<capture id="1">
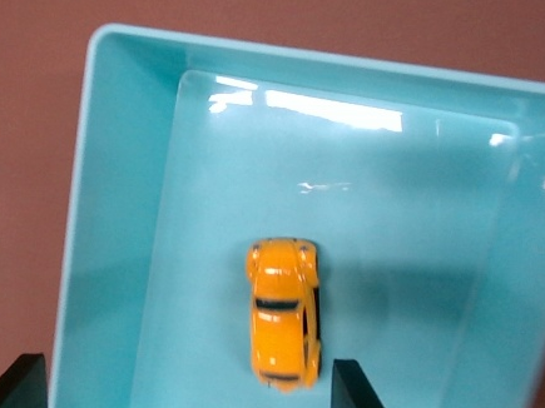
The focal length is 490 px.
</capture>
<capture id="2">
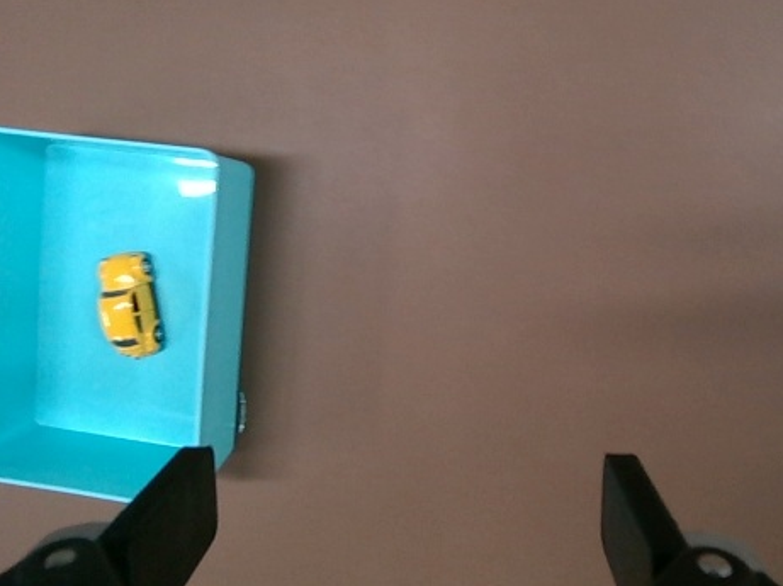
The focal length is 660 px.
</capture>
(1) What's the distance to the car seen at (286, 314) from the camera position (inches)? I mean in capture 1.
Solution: Relative to the camera, the car seen at (286, 314) sits at a depth of 12.0 in.
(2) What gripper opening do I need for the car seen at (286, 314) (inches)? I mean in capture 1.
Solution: The real-world width of the car seen at (286, 314) is close to 1.8 in.
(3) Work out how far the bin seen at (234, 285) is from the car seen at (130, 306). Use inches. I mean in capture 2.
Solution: Going straight from the bin seen at (234, 285) to the car seen at (130, 306) covers 4.5 in.
